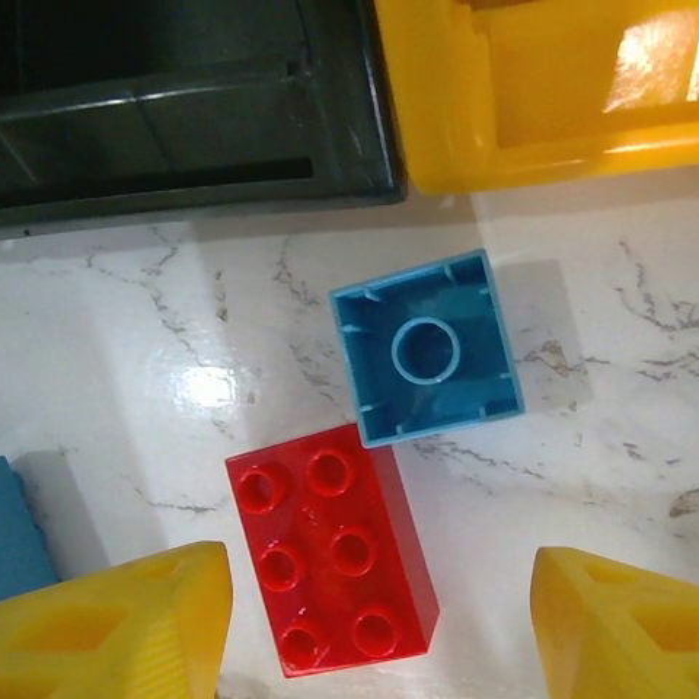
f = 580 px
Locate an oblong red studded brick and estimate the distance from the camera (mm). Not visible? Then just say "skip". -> column 334, row 539, 114 mm
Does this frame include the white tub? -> no
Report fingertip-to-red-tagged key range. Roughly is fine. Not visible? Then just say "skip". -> skip
